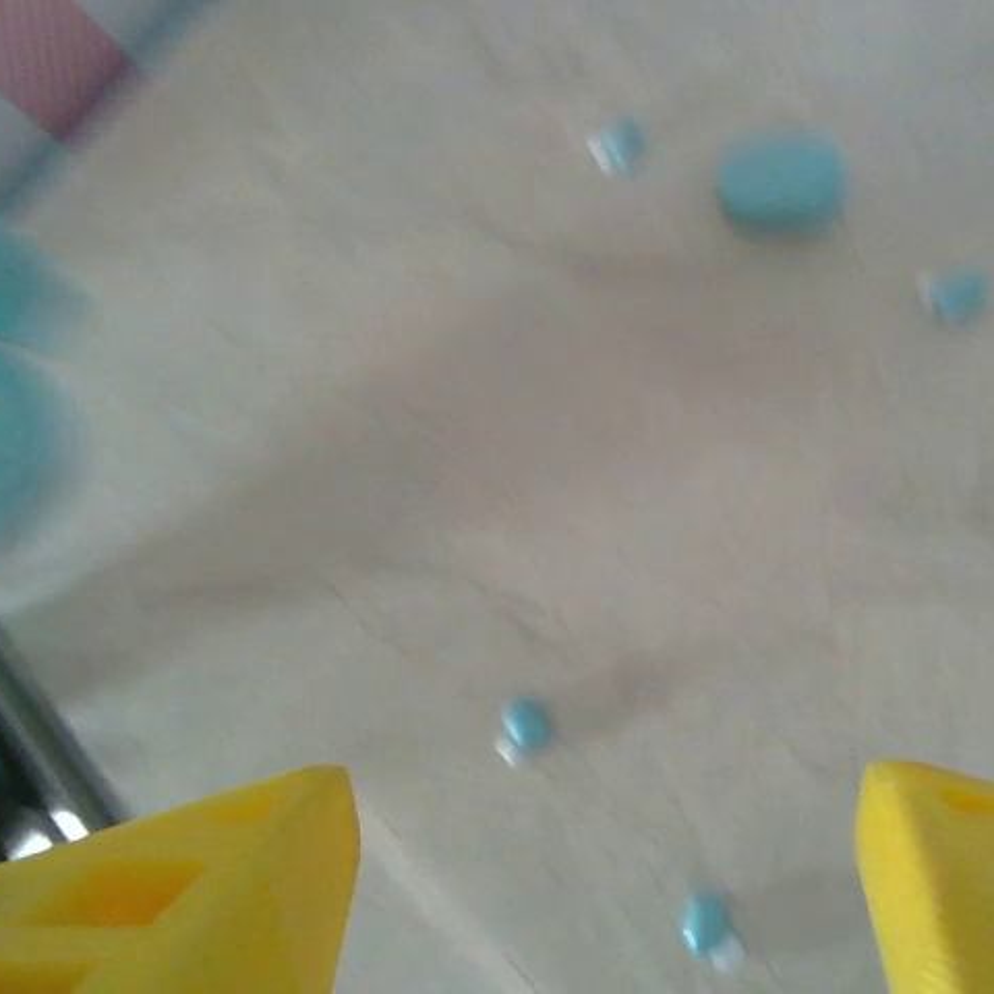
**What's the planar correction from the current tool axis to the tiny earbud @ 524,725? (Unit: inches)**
1.2 inches left, 6.8 inches down.

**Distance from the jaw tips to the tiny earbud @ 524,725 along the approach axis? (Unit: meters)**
0.206 meters.

